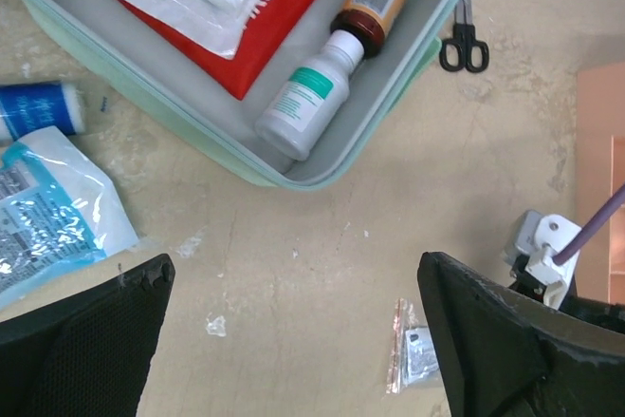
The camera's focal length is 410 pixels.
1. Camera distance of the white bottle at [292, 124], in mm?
About 283 millimetres.
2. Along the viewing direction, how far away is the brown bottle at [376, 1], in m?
About 0.306 metres.
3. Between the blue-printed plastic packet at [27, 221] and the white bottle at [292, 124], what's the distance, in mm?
About 178 millimetres.
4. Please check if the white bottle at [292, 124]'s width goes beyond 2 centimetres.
Yes.
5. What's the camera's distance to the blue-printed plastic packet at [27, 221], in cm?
About 24.9 centimetres.
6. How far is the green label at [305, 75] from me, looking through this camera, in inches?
About 11.4 inches.
